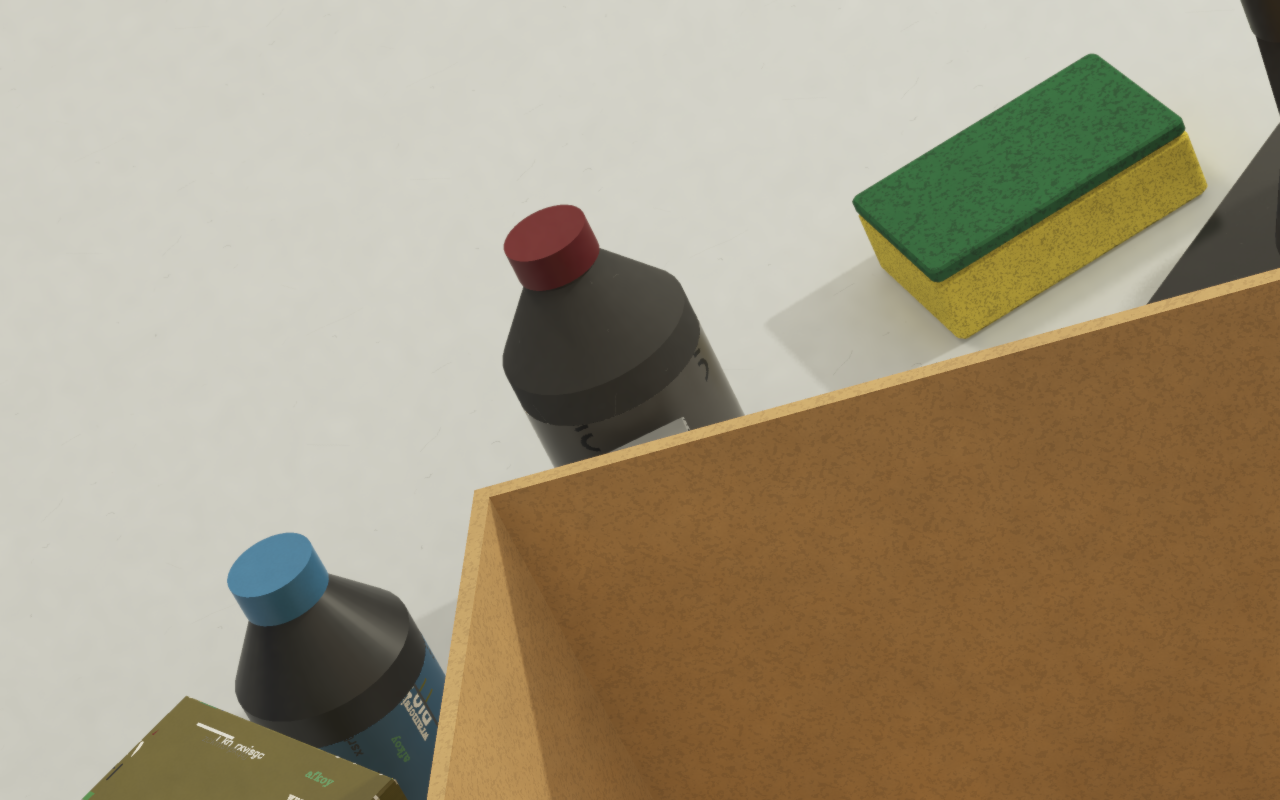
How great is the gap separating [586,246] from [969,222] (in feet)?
0.576

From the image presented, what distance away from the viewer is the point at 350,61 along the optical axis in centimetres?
180.7

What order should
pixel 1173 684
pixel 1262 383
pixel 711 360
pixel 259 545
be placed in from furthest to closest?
1. pixel 711 360
2. pixel 259 545
3. pixel 1173 684
4. pixel 1262 383

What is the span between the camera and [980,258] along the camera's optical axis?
4.755 feet

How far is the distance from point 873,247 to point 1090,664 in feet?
1.314

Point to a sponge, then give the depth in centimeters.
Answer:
(1030, 194), 145.6 centimeters

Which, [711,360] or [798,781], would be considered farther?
[711,360]

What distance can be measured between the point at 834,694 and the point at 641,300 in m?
0.250

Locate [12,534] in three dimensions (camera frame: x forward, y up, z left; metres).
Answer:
(1.612, -0.054, 0.253)

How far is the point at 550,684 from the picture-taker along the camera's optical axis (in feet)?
3.663

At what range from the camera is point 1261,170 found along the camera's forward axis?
1458 mm

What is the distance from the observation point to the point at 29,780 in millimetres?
1478

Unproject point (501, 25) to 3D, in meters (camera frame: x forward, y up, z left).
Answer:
(1.778, 0.166, 0.062)

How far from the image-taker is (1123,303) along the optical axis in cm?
144.2

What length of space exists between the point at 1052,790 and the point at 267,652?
0.272 meters

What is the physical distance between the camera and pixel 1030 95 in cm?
150.6

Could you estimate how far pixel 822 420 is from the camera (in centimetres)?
108.5

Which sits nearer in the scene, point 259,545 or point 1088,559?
point 1088,559
